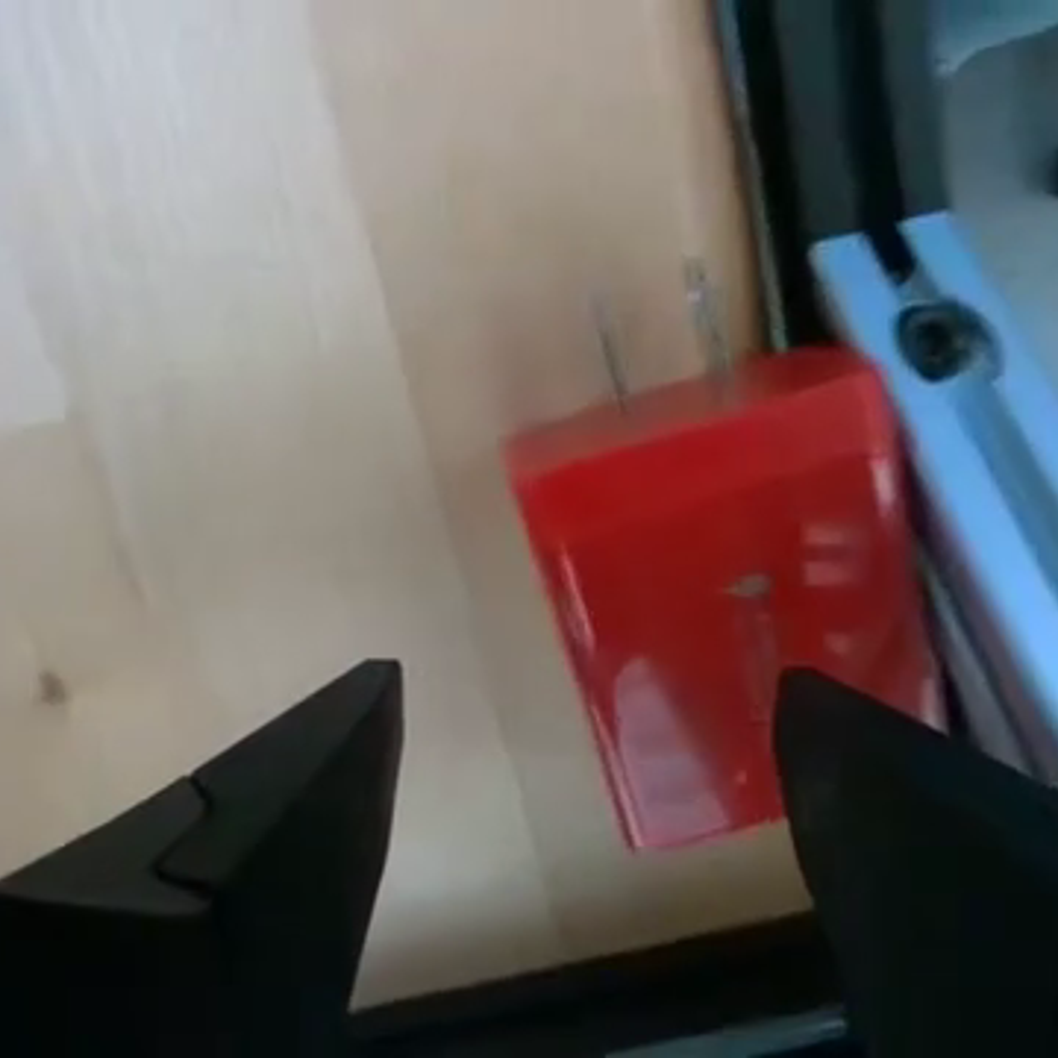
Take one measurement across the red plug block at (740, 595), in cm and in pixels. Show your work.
Real span ≈ 4.4 cm
Edge pixels: (569, 649), (911, 543)
Span in the image = √((911 − 569)² + (649 − 543)²) = 358 px
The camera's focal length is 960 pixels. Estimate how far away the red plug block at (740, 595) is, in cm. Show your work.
Distance = focal length × real span / span in the image = 960 × 4.4 / 358 = 11.8 cm
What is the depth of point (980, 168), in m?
0.14
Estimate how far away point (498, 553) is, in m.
0.14
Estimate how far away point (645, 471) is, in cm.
11.2
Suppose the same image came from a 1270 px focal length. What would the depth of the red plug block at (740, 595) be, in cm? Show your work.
Distance = focal length × real span / span in the image = 1270 × 4.4 / 358 = 15.6 cm
